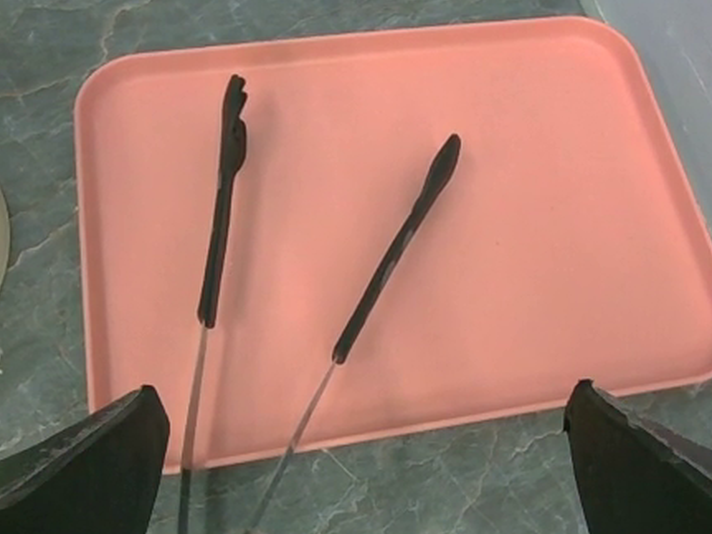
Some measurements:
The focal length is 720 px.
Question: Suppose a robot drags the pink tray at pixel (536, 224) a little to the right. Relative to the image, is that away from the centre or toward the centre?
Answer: away from the centre

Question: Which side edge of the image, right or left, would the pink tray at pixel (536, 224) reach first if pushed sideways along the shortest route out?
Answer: right

